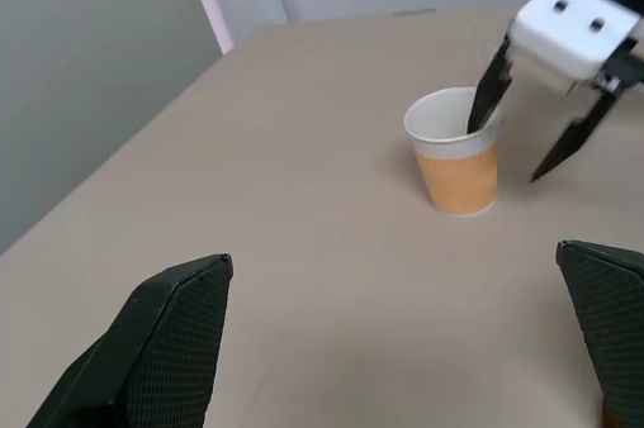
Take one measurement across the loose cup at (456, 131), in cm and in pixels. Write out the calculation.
True span ~ 10.0 cm
Edges: (442, 90), (484, 208)
Span in pixels = sqrt((484 - 442)**2 + (208 - 90)**2) = 125 px
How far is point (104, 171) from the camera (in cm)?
63.8
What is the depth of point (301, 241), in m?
0.428
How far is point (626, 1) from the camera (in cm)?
25.9
